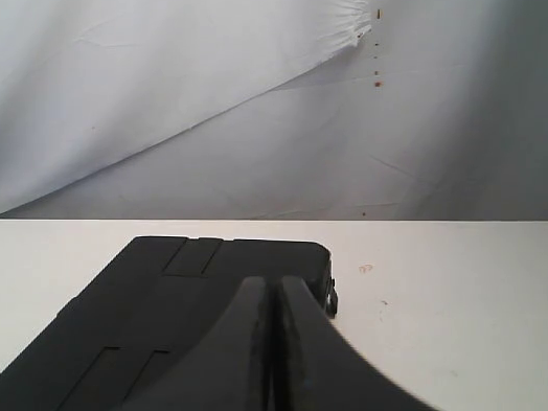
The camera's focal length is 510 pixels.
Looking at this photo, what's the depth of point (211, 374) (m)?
Close to 0.075 m.
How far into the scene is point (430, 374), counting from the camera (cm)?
Looks like 43.3 cm.
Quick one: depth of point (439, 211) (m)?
Somewhere near 1.028 m.
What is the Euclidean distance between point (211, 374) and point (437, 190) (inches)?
My estimate is 39.0 in.
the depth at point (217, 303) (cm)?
The camera is 44.0 cm from point (217, 303).
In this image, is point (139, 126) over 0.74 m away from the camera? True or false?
True
